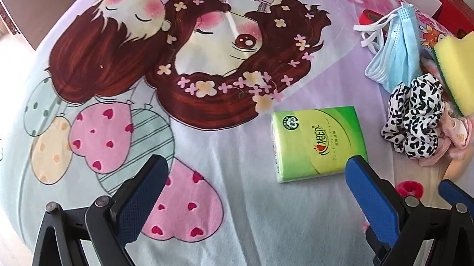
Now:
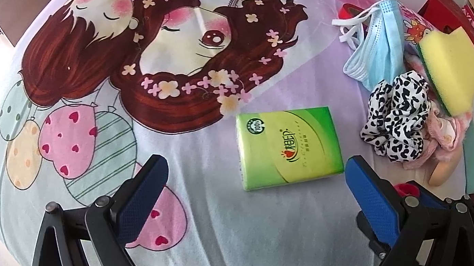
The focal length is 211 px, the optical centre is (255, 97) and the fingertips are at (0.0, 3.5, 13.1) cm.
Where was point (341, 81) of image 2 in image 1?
[364, 83]
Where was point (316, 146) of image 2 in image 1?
[344, 141]
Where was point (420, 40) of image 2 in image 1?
[435, 45]
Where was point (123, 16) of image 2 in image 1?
[156, 18]
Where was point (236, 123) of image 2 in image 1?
[272, 120]
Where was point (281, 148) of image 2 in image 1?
[314, 142]
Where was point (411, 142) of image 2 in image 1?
[427, 138]
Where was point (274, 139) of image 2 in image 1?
[307, 134]
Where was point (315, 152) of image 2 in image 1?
[344, 146]
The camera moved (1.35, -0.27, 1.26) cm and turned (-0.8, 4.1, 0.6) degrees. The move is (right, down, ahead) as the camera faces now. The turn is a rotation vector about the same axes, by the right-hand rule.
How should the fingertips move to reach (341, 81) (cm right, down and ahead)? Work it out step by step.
Same point in image 1: (364, 83)
Lens distortion: too large to triangulate
Depth by eye: about 18.0 cm
Right of the camera: about 7.9 cm
Down from the camera: about -1.4 cm
Offset = (right, down, depth) - fingertips = (7.9, -1.4, 18.0) - (0.0, 3.5, 13.1) = (7.9, -4.9, 4.9) cm
Is that point where the fingertips would close? no
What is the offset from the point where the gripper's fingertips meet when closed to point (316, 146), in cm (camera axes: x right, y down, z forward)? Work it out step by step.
Same point in image 1: (344, 141)
Lens distortion: too large to triangulate
Depth by eye: about 12.2 cm
Right of the camera: about 3.7 cm
Down from the camera: about 3.0 cm
Offset = (right, down, depth) - fingertips = (3.7, 3.0, 12.2) - (0.0, 3.5, 13.1) = (3.7, -0.5, -0.9) cm
Is that point where the fingertips would close? maybe
